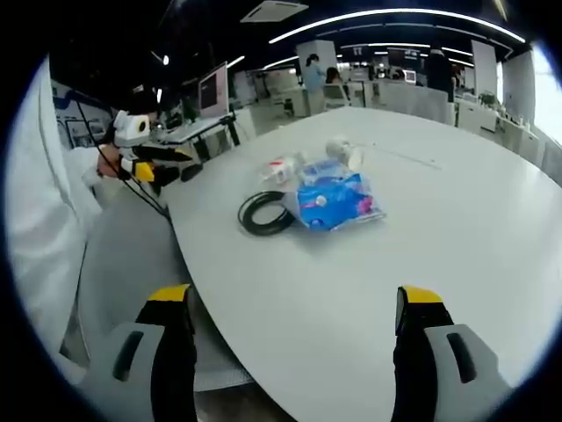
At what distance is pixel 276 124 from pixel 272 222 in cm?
431.8

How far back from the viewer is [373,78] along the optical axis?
260.4cm

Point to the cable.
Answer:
(262, 212)

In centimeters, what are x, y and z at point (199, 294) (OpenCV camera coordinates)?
(-14.2, 13.9, 24.0)

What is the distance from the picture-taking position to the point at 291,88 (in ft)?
13.79

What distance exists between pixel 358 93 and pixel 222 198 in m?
3.68

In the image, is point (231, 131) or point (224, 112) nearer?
point (224, 112)

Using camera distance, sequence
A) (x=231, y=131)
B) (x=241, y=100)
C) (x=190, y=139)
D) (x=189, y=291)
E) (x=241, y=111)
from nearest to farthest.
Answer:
1. (x=189, y=291)
2. (x=190, y=139)
3. (x=231, y=131)
4. (x=241, y=111)
5. (x=241, y=100)

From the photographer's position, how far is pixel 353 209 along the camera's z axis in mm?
291

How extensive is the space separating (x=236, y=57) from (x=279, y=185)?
5.30 meters

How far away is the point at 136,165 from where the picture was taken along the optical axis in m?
0.24

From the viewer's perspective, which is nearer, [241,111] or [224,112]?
[224,112]

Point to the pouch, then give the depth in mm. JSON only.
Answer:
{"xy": [335, 198], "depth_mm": 304}

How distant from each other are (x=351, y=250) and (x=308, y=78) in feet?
12.70

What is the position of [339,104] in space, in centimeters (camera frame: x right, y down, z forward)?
(76.6, -160.0, 256.9)

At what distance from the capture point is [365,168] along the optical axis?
432 millimetres

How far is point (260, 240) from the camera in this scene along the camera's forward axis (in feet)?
1.03

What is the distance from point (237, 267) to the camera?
0.896 ft

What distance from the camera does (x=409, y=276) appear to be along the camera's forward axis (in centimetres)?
20.0
